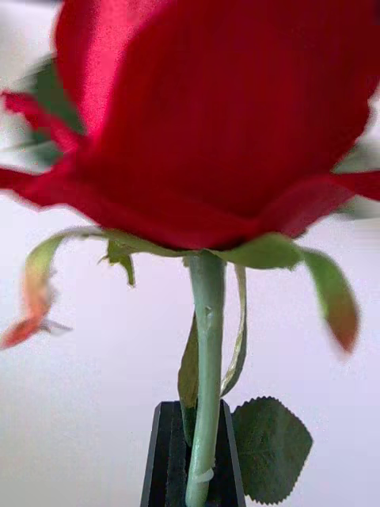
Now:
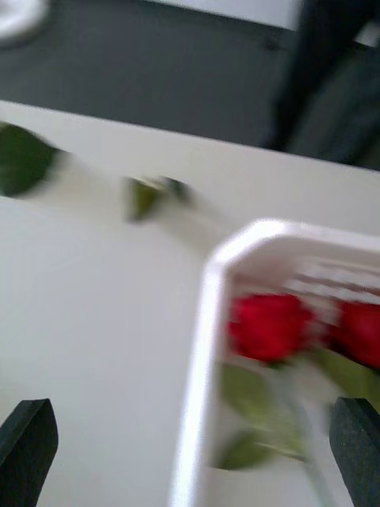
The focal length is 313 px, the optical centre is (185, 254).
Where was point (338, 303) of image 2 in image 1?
out of view
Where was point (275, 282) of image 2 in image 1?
out of view
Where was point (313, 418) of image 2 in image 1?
out of view
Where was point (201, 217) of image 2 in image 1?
out of view
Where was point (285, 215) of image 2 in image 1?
out of view
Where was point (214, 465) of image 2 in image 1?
out of view
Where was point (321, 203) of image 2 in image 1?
out of view
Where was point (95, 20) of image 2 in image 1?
out of view
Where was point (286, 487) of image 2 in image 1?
out of view
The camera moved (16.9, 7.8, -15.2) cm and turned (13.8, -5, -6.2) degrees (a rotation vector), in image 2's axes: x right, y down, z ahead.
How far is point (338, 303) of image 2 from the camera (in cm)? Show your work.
Same point in image 1: out of view, so can't triangulate
Depth by eye ≈ 32.7 cm
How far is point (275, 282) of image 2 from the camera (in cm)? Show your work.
Same point in image 1: out of view, so can't triangulate
Depth by eye ≈ 32.1 cm
